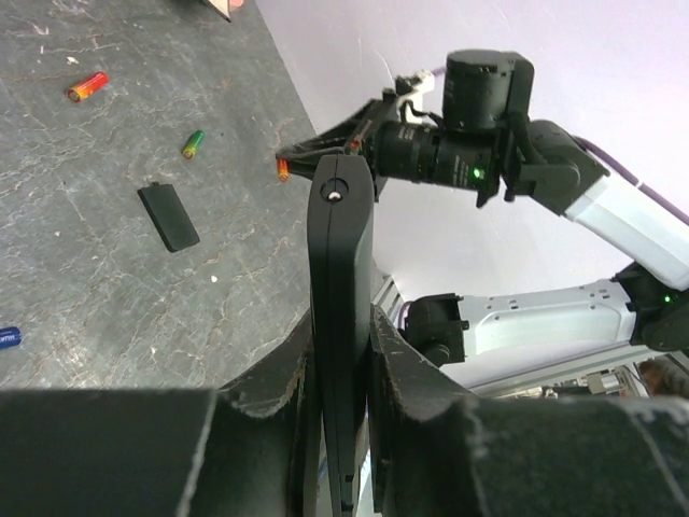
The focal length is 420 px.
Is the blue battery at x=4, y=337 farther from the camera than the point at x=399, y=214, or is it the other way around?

The point at x=399, y=214.

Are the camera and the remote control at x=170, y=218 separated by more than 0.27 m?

Yes.

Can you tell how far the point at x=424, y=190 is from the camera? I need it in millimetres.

805 mm.

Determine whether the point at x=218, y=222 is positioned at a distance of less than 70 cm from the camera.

Yes.

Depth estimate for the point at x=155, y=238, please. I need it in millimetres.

333 mm.

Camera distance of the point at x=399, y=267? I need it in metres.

0.863 m.

